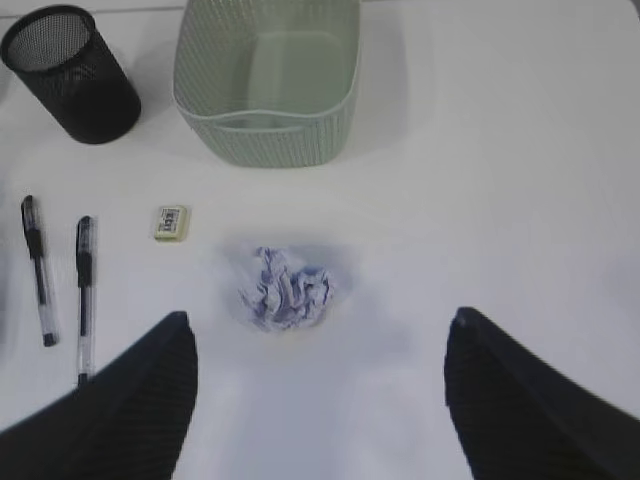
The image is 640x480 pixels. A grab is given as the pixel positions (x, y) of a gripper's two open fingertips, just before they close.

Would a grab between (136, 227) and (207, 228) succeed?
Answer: Yes

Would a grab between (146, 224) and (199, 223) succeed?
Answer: Yes

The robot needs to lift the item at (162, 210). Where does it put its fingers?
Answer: [[148, 226], [196, 225]]

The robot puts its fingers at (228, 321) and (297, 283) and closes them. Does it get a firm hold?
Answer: No

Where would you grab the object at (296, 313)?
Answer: [[265, 337], [292, 241]]

